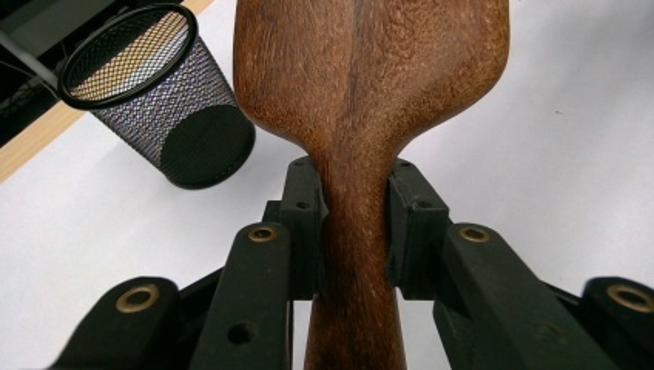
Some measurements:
dist the spot at pixel (47,114) to the spot at pixel (449,346)?
(A) 232 millimetres
(B) 485 millimetres
(C) 111 millimetres
(D) 53 millimetres
Answer: B
Give me the depth of the spot at pixel (47,114).
(A) 386 millimetres
(B) 250 millimetres
(C) 595 millimetres
(D) 162 millimetres
Answer: A
If I drew a straight line from the spot at pixel (179,224) to the spot at pixel (333,150), how long would it be?
(A) 188 millimetres
(B) 109 millimetres
Answer: A
distance from the spot at pixel (165,59) to the spot at pixel (31,130)?
(A) 282 millimetres
(B) 801 millimetres
(C) 400 millimetres
(D) 566 millimetres
Answer: A
Camera-to-spot at pixel (179,224) range?
(A) 129 millimetres
(B) 246 millimetres
Answer: B
